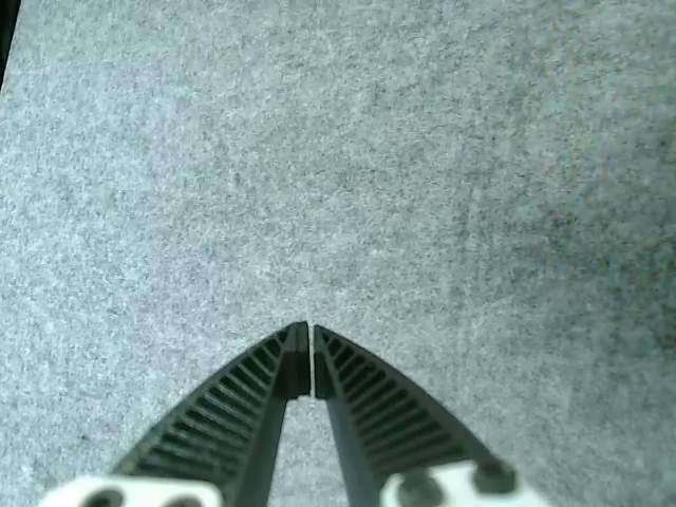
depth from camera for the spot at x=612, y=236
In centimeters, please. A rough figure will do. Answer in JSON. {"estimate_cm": 21}
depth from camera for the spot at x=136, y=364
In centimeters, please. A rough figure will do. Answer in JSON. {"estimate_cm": 29}
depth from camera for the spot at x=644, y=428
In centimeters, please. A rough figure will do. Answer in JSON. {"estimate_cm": 19}
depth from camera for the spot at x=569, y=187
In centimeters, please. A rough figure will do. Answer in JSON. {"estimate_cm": 22}
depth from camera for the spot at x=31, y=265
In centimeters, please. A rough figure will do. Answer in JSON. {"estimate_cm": 34}
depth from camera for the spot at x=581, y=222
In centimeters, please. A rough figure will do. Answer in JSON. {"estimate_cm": 21}
